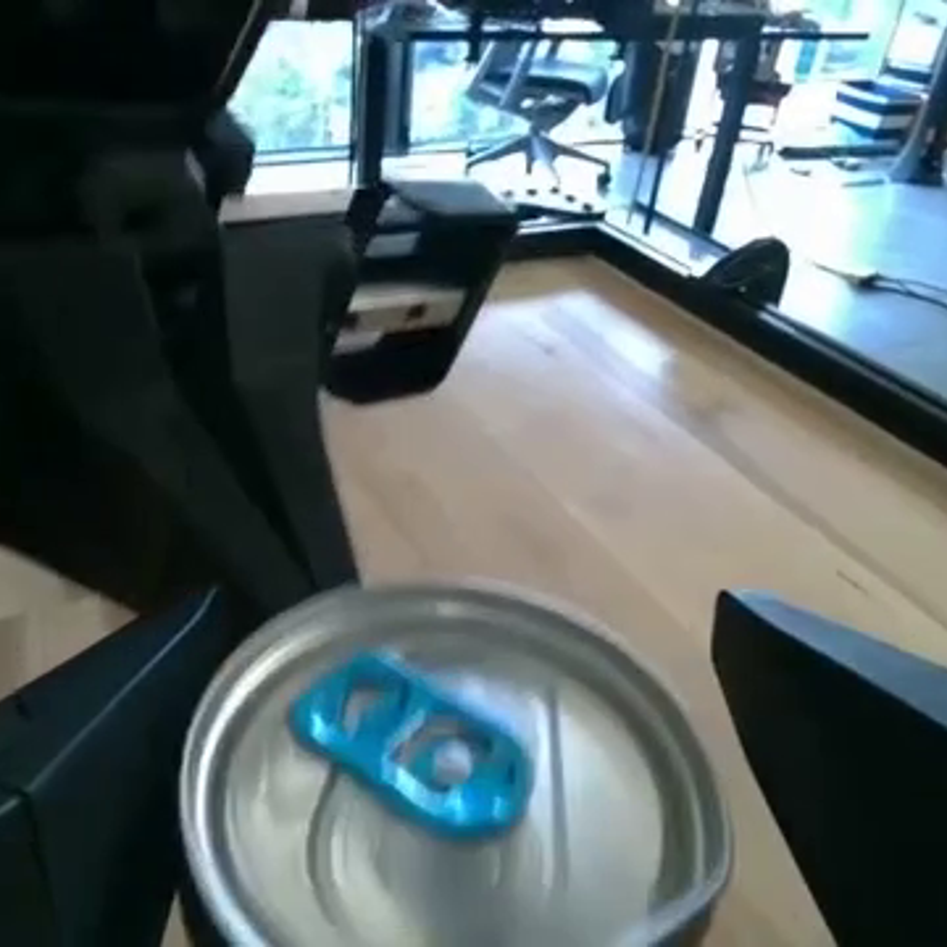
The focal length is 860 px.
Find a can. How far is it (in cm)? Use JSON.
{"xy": [327, 869], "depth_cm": 7.7}
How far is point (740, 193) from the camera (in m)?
3.709
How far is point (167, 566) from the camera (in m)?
0.125
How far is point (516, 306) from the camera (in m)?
0.507
